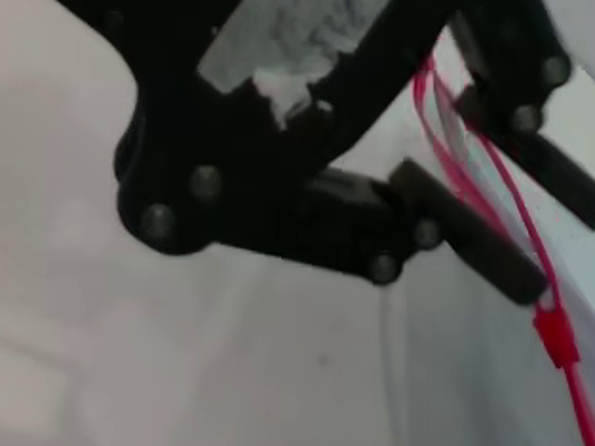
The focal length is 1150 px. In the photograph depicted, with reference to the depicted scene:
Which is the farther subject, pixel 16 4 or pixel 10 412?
pixel 16 4

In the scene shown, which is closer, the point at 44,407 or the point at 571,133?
the point at 44,407

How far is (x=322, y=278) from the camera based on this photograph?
35.6 centimetres

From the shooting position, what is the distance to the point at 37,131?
0.36 meters

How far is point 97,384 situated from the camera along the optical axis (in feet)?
1.00

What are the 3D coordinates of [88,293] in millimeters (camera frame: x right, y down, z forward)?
(-56, 19, 323)

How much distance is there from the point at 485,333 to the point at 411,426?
49 mm

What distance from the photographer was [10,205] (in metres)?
0.33

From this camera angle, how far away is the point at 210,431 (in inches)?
12.07

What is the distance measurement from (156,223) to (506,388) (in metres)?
0.23

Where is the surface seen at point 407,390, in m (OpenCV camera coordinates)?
(0.032, 0.049, 0.338)

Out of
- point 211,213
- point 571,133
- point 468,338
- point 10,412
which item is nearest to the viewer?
point 211,213

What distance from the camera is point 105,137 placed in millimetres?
364

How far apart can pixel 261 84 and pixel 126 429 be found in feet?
0.59

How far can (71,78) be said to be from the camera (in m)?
0.38

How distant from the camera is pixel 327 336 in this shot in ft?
1.12

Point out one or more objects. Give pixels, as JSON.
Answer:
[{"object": "small red slider", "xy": [557, 331]}]

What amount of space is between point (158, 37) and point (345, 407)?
0.687 feet
